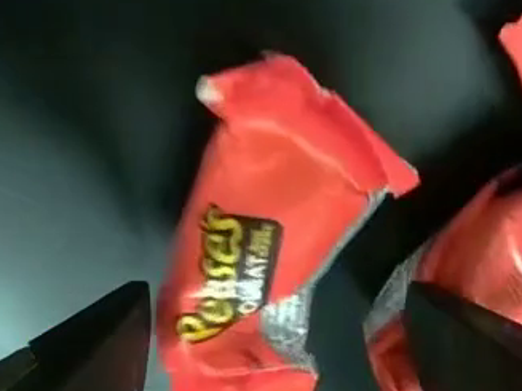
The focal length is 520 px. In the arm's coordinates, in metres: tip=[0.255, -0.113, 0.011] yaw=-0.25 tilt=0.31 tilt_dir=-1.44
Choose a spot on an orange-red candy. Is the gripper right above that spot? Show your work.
Orange-red candy: pixel (261, 286)
Spot straight below the gripper: (276, 303)
Gap right in the image ≈ -0.004 m
Gap up in the image ≈ 0.011 m
Image right, in the arm's axes = (cos(yaw), sin(yaw)) = (cos(-0.25), sin(-0.25)) = (0.969, -0.247)
Image up, in the arm's axes = (-sin(yaw), cos(yaw)) = (0.247, 0.969)
Move = gap right · image right + gap up · image up = -0.004 · (0.969, -0.247) + 0.011 · (0.247, 0.969) = (-0.001, 0.012) m
New position = tip + move = (0.255, -0.113) + (-0.001, 0.012) = (0.254, -0.101) m
Length of the move = √((-0.001)² + 0.012²) = 0.012 m
Lined up (within 0.02 m)? 0.012 < 0.02, so yes
